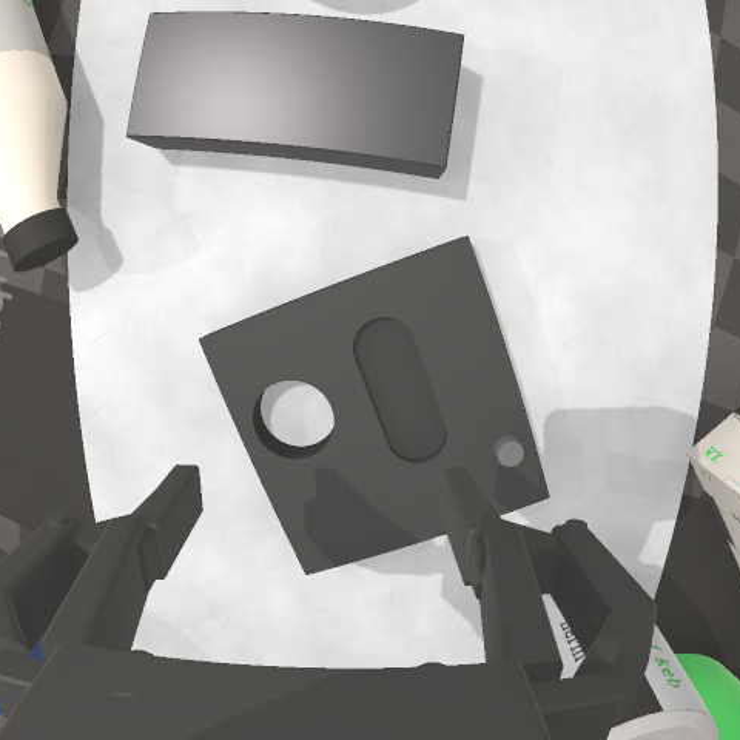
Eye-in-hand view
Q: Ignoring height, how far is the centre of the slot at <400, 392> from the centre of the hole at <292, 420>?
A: 4.5 cm
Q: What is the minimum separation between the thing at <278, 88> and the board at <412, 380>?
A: 2.5 cm
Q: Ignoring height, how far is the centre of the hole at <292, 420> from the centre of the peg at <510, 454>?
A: 8.8 cm
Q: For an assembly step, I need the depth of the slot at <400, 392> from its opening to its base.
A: 0.5 cm
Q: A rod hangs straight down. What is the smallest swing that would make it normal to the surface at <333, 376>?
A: 0 degrees
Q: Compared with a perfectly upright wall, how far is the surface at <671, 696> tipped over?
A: 0 degrees
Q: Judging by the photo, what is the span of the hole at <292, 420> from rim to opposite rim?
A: 3.4 cm
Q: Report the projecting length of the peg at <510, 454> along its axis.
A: 0.7 cm
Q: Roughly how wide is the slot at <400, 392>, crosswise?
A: 2.4 cm
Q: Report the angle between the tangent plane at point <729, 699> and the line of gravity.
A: 10 degrees
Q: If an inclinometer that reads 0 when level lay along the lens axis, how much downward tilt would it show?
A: 77 degrees
